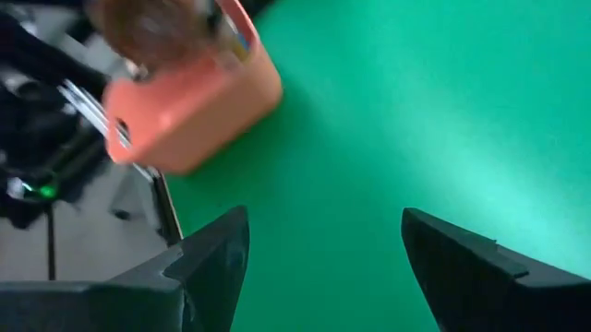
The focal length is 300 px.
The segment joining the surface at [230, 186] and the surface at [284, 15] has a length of 0.256 meters.
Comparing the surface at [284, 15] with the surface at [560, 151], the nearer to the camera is the surface at [560, 151].
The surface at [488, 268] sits 0.065 meters from the camera.
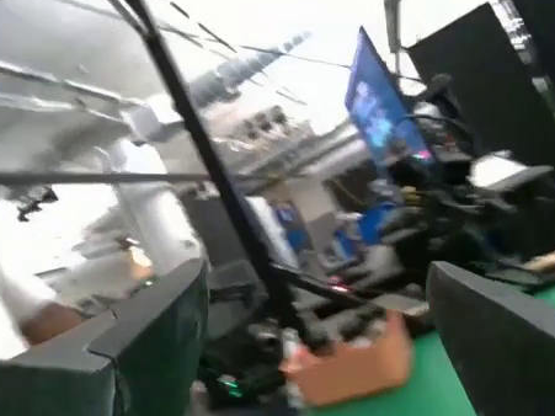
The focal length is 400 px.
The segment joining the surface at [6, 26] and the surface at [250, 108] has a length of 2.769 meters.
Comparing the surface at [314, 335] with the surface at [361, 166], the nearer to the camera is the surface at [314, 335].
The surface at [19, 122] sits 3.237 meters from the camera.
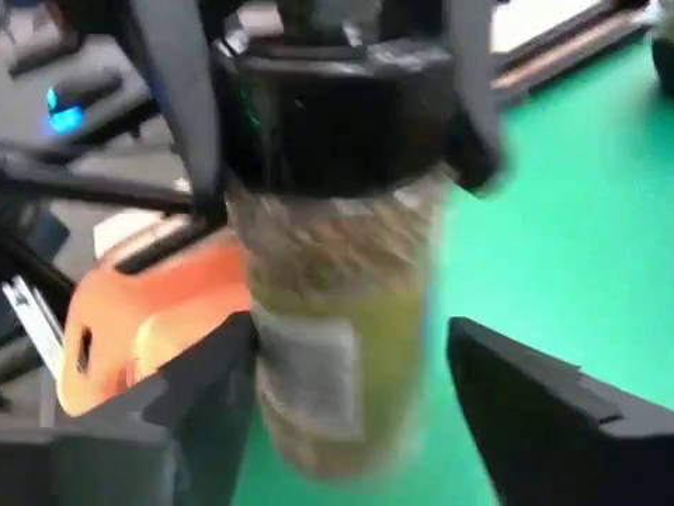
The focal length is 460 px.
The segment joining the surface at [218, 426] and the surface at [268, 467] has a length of 0.302 meters.
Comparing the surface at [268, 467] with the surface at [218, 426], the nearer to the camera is the surface at [218, 426].
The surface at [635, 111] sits 0.457 meters from the camera.
